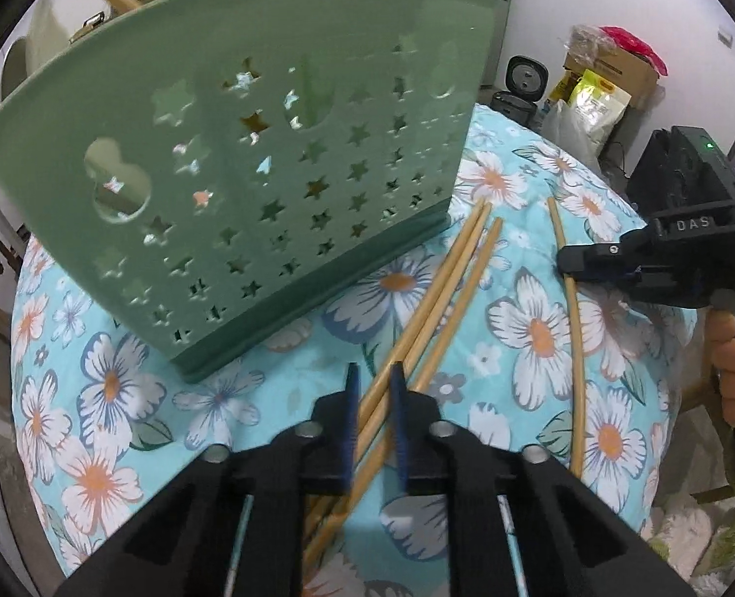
Work out how far the spot at (244, 459) is from the camera's viewpoint. Reply in plain English.
The camera is 6.7 cm from the spot at (244, 459).
Work out how far the green utensil holder located at (256, 181) is from the camera's viewpoint. Reply in plain English.
The camera is 8.4 cm from the green utensil holder located at (256, 181).
Work out how far the floral tablecloth located at (536, 329) is from the camera's viewpoint. Reply in plain English.
The camera is 14.0 cm from the floral tablecloth located at (536, 329).
Work out how far the single chopstick located at (571, 319) is from the camera's viewpoint. Reply in plain English.
The camera is 14.3 cm from the single chopstick located at (571, 319).
